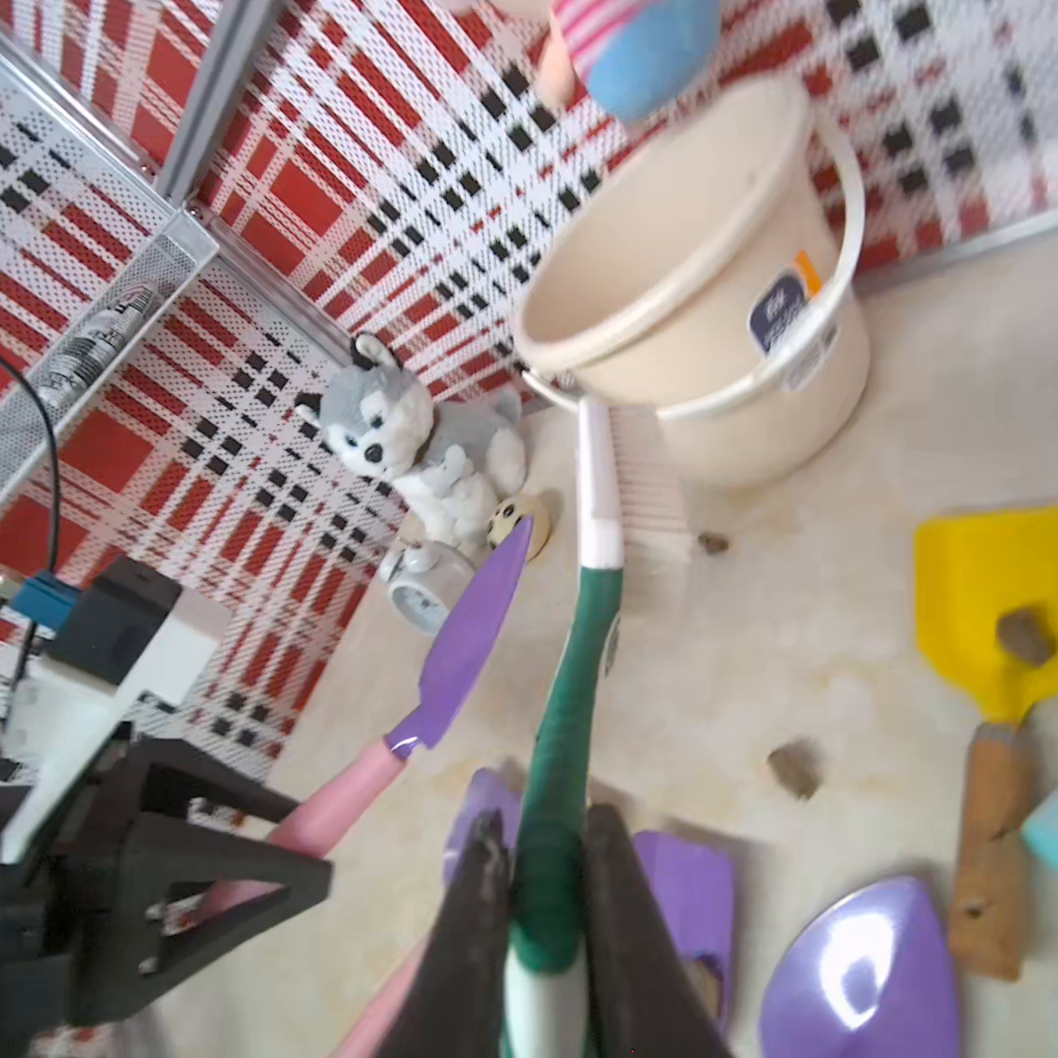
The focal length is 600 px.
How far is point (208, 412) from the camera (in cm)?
75.7
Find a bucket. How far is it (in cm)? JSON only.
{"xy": [692, 307], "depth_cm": 32.2}
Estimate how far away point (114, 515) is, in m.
0.68
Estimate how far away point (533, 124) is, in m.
0.53
